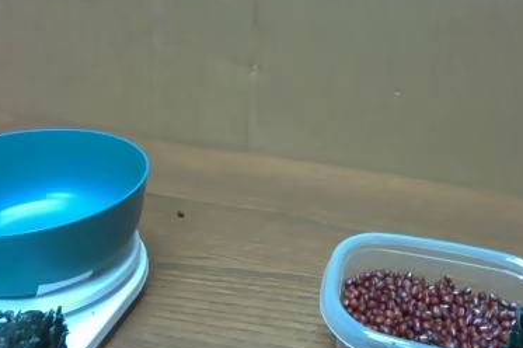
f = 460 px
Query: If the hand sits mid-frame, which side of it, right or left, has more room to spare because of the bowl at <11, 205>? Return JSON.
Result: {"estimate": "right"}
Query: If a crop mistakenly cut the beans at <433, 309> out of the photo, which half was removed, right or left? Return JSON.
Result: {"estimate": "right"}
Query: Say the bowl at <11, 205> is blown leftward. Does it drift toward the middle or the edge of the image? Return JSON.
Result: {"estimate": "the edge"}
